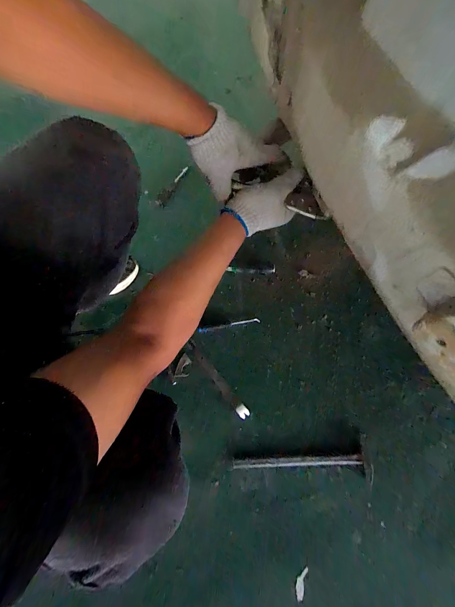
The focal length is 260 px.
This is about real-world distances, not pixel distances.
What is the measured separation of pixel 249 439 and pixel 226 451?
6.0cm

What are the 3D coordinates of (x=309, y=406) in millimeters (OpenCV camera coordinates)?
(197, 247, 621)

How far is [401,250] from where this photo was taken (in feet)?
0.678

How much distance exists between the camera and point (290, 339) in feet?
2.191

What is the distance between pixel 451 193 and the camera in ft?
0.546

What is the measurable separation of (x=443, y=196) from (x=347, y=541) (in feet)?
2.199

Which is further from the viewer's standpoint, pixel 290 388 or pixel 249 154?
pixel 290 388

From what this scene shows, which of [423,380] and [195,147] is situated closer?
[195,147]

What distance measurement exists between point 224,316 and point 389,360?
422 millimetres

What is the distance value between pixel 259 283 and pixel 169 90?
47.1 cm

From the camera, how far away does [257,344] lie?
2.201ft

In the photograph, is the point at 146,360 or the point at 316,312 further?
the point at 316,312

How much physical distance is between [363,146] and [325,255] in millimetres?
516

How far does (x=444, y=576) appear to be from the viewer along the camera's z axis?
479 millimetres

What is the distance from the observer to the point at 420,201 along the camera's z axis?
0.178 metres

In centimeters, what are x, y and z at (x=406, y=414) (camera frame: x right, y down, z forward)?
(41.8, 25.8, 59.9)

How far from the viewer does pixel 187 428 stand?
584mm

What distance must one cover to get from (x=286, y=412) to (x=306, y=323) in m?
0.227

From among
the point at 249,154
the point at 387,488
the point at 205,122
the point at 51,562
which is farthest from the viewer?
the point at 387,488

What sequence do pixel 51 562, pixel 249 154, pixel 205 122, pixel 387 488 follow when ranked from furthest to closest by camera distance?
pixel 387 488, pixel 249 154, pixel 205 122, pixel 51 562

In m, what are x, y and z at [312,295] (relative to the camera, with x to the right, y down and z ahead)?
(0.228, -0.022, 0.692)

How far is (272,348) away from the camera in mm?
669

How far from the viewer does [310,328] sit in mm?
670
